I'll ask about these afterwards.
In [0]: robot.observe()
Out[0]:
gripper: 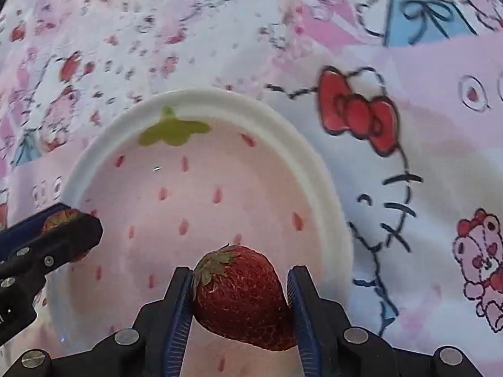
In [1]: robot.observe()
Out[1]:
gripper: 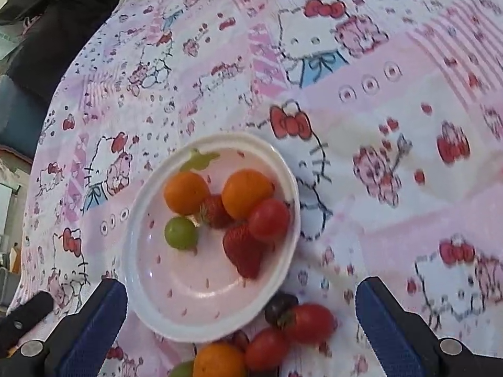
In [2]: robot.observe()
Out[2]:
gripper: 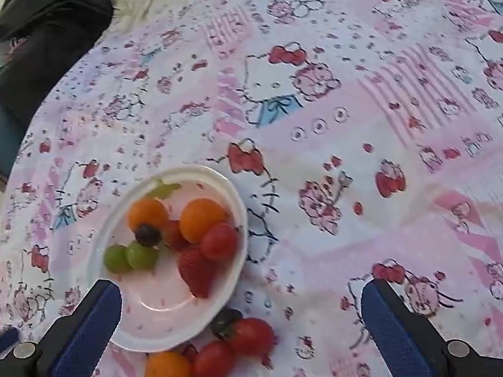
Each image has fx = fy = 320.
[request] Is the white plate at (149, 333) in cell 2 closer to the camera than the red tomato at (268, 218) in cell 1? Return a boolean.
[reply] false
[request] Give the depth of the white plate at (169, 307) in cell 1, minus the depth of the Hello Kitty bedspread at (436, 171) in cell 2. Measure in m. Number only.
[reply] 0.07
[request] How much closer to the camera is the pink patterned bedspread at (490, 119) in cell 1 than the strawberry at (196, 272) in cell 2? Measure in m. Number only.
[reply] 0.10
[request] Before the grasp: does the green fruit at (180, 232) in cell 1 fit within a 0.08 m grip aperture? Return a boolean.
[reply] true
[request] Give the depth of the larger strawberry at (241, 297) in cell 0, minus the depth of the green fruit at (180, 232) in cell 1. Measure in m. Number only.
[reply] -0.20
